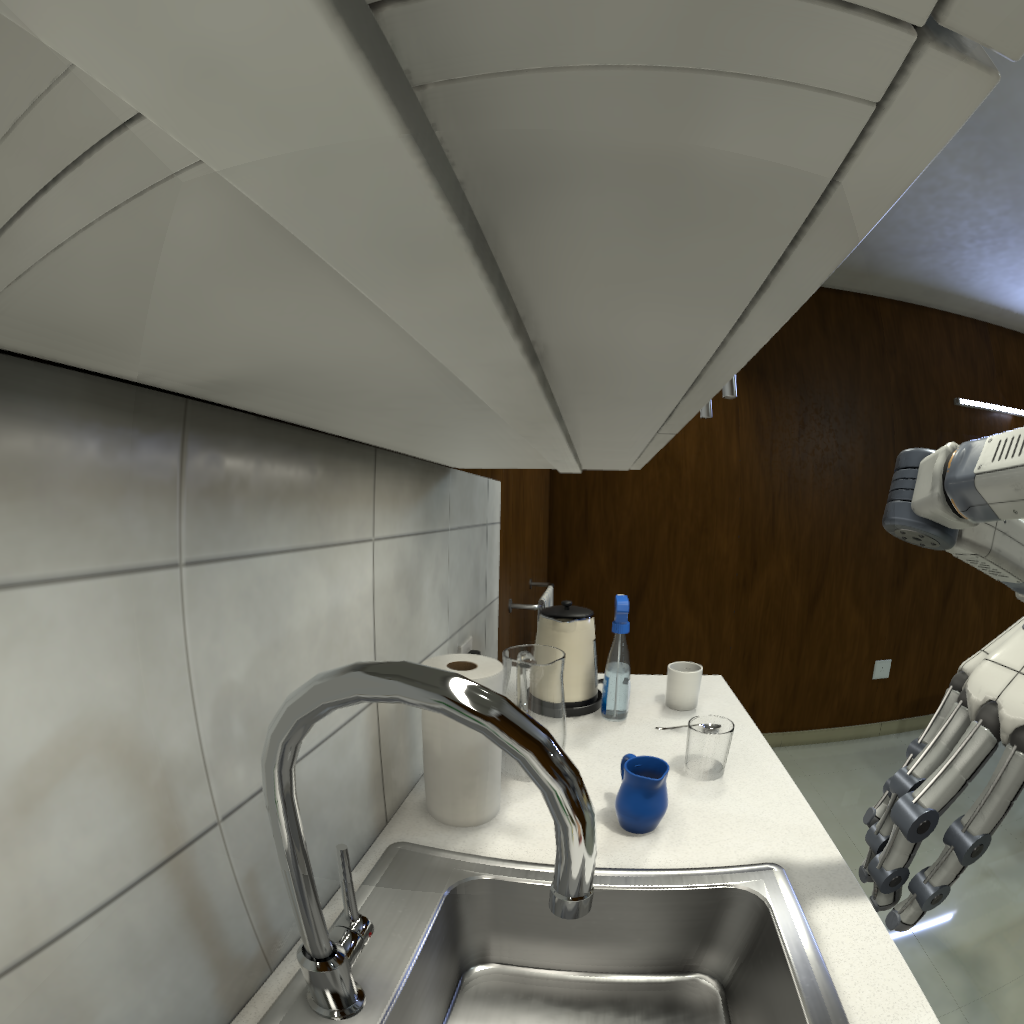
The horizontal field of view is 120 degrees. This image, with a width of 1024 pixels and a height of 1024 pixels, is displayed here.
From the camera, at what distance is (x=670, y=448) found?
244.6 centimetres

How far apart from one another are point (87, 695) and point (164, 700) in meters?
0.06

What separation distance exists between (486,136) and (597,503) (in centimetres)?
248.6

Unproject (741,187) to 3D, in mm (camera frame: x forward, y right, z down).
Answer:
(78, 48, -67)

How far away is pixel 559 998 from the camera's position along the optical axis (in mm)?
392

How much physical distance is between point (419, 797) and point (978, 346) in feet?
12.57

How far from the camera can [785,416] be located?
2327mm

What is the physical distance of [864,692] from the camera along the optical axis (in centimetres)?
222.7

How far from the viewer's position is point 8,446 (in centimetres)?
14.1

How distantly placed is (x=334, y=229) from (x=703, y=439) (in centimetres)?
257.4

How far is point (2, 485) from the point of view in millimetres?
139

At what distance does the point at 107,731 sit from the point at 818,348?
3056 mm

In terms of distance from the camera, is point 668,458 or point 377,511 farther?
point 668,458

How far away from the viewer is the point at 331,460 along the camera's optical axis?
0.46 meters

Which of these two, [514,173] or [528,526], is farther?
[528,526]

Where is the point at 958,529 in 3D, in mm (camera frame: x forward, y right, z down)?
(310, 403, 16)

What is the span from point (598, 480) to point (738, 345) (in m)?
2.37

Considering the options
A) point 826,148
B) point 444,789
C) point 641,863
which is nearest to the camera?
point 826,148

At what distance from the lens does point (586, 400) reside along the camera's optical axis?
0.971ft

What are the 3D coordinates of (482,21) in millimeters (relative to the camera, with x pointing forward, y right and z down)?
(43, -4, -68)

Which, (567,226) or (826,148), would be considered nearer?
(826,148)

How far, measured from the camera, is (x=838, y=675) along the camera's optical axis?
2.26 metres

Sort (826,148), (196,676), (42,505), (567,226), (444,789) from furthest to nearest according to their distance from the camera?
(444,789), (196,676), (42,505), (567,226), (826,148)
